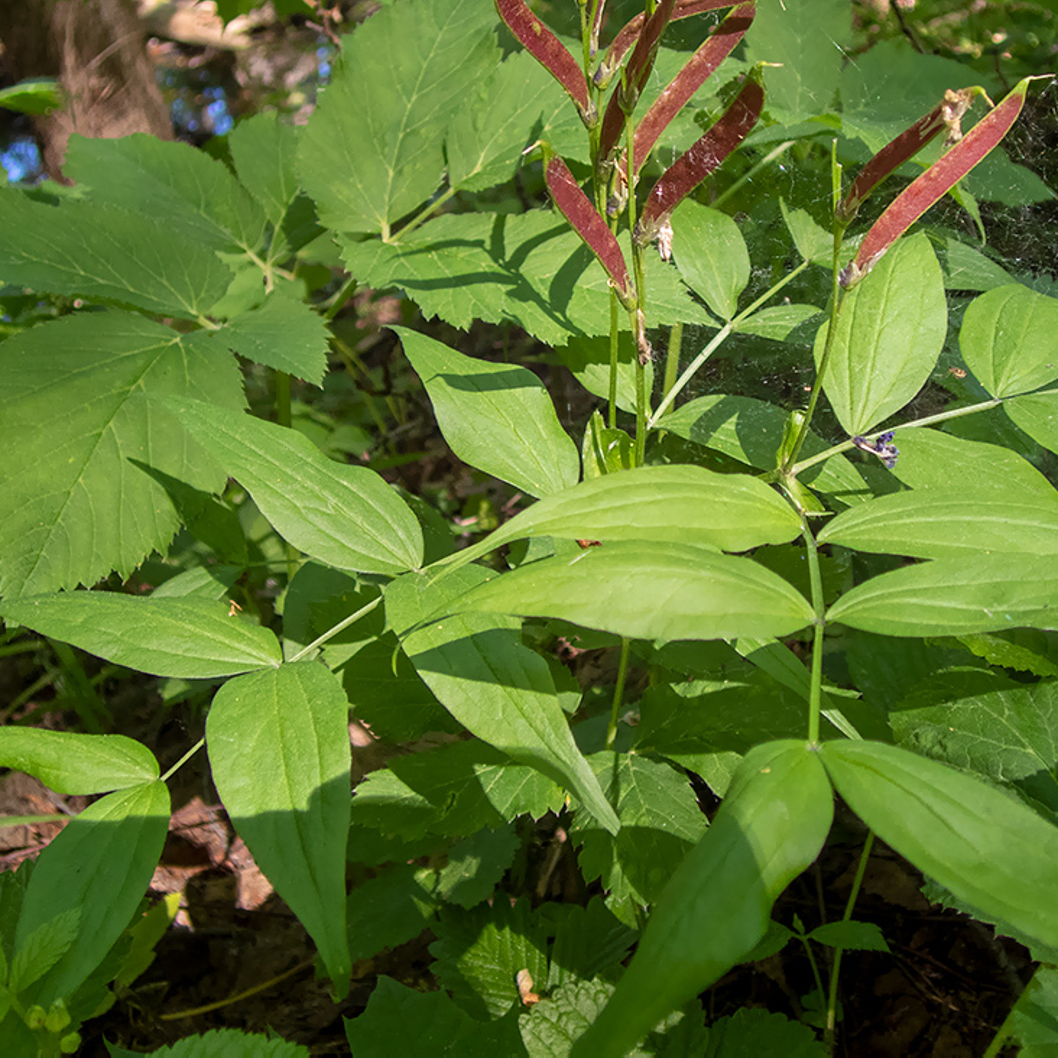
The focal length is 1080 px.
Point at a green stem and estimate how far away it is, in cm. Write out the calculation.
Position in the image: (841, 951)
Edges: (827, 1050), (869, 831)
Apparent size = √((869 - 827)² + (1050 - 831)²) = 223 px
Physical size ≈ 4.6 cm
Depth = focal length × physical size / apparent size = 1080 × 4.6 / 223 = 22.3 cm
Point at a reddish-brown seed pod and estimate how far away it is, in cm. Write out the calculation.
Position in the image: (935, 182)
Edges: (839, 281), (1032, 80)
Apparent size = √((1032 - 839)² + (281 - 80)²) = 279 px
Physical size ≈ 4.4 cm
Depth = focal length × physical size / apparent size = 1080 × 4.4 / 279 = 17.0 cm
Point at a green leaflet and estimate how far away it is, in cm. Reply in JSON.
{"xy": [1052, 593], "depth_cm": 14.6}
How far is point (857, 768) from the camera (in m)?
0.137
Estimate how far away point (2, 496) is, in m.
0.236
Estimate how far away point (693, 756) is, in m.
0.213
